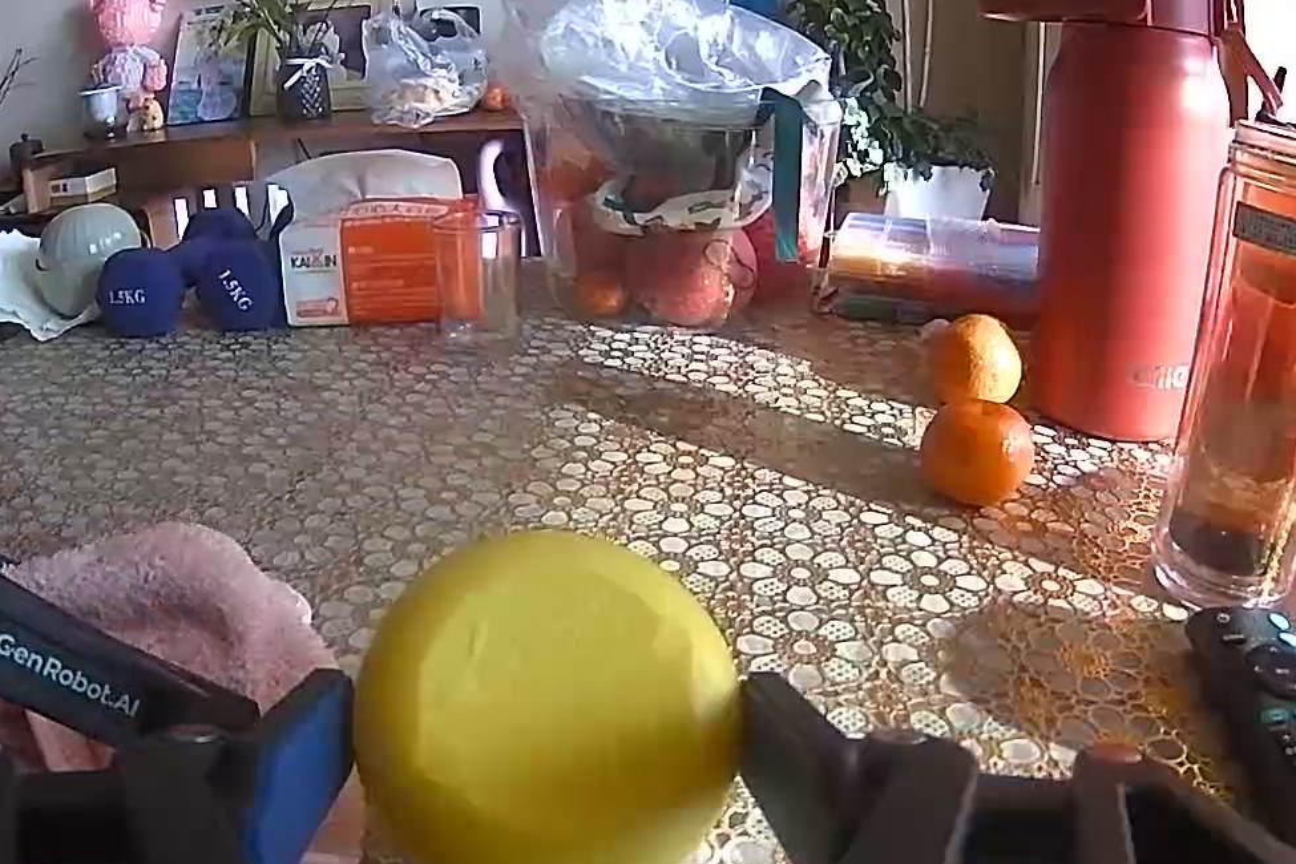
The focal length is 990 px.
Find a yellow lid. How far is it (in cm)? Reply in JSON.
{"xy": [546, 695], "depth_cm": 12.7}
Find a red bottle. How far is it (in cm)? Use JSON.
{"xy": [1138, 96], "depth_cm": 38.8}
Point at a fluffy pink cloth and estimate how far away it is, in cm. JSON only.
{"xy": [185, 594], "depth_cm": 26.5}
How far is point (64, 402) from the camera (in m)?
0.55
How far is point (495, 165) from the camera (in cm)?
184.0
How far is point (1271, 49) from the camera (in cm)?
114.2
